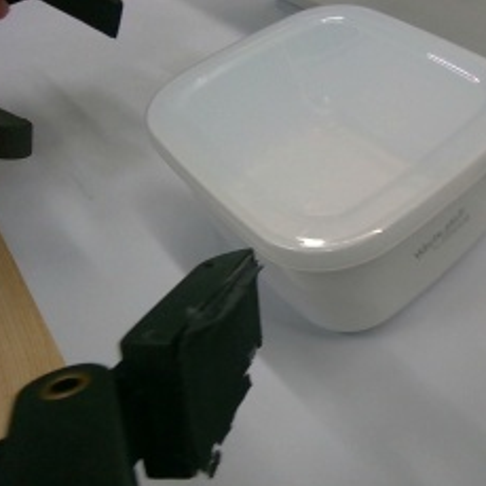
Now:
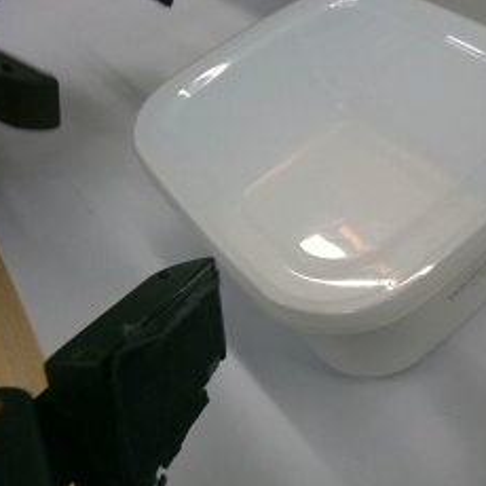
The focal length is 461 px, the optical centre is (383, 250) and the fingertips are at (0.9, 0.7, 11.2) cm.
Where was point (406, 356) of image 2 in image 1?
[377, 312]
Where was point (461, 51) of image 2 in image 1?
[424, 59]
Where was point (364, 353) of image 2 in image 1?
[340, 309]
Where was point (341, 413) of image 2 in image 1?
[319, 365]
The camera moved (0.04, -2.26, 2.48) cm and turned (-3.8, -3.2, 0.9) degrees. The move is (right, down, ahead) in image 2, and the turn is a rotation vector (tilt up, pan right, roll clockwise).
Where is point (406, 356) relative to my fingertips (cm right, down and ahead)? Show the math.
Same point in image 1: (377, 312)
Lens distortion: small
Corrected for the turn = (377, 312) rotated by (3.8, 3.2, -0.9) degrees = (403, 281)
Parallax in y = 281 - 356 = -75 px
Pixels from centre = 281 - 250 = 31 px
Depth = (focal length * move down - pixels from centre * move ahead) / parallax = (461 * (-2.26) - 31 * 2.48) / (-75) = (-1041.86 - 76.88) / (-75) = -1118.74 / (-75) = 14.9 cm
Right of the camera = (x - centre x) * depth / focal length = (406 - 383) * 14.9 / 461 = 0.7 cm
Down from the camera = (y - centre y) * depth / focal length = (356 - 250) * 14.9 / 461 = 3.4 cm
From the fingertips = (right, down, depth) - fingertips = (0.7, 3.4, 14.9) - (0.9, 0.7, 11.2) = (-0.2, 2.7, 3.7) cm
Would the fingertips close on that exact spot? no
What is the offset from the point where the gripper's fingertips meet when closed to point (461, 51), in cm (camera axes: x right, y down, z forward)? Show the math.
Same point in image 1: (424, 59)
Lens distortion: small
Corrected for the turn = (424, 59) rotated by (3.8, 3.2, -0.9) degrees = (448, 20)
Parallax in y = 20 - 51 = -31 px
Pixels from centre = 20 - 250 = -230 px
Depth = (focal length * move down - pixels from centre * move ahead) / parallax = (461 * (-2.26) - (-230) * 2.48) / (-31) = (-1041.86 - (-570.4)) / (-31) = -471.46 / (-31) = 15.2 cm
Right of the camera = (x - centre x) * depth / focal length = (461 - 383) * 15.2 / 461 = 2.6 cm
Down from the camera = (y - centre y) * depth / focal length = (51 - 250) * 15.2 / 461 = -6.6 cm
From the fingertips = (right, down, depth) - fingertips = (2.6, -6.6, 15.2) - (0.9, 0.7, 11.2) = (1.7, -7.3, 4.0) cm
Would the fingertips close on that exact spot? no
